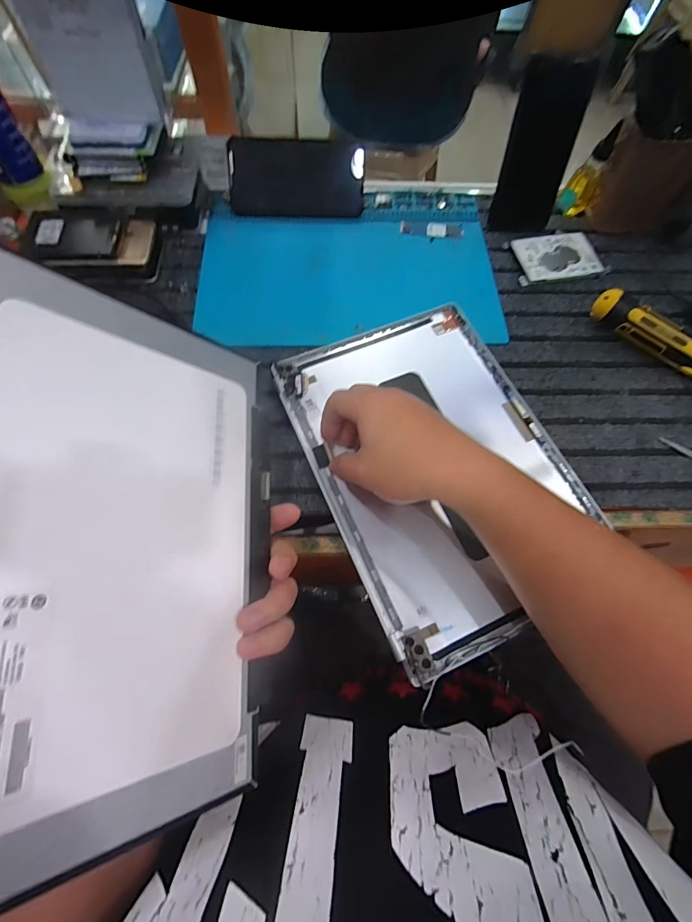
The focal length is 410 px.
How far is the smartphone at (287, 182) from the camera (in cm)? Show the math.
Opposite edges: (229, 176), (364, 181)
True size across the line of sight ≈ 16.3 cm
Size in the image = √((364 - 229)² + (181 - 176)²) = 135 px
Distance = focal length · true size / size in the image = 410 · 16.3 / 135 = 49.5 cm
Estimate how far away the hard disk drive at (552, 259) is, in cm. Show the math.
Opposite edges: (519, 280), (606, 268)
True size across the line of sight ≈ 10.4 cm
Size in the image = √((606 - 519)² + (280 - 268)²) = 88 px
Distance = focal length · true size / size in the image = 410 · 10.4 / 88 = 48.5 cm
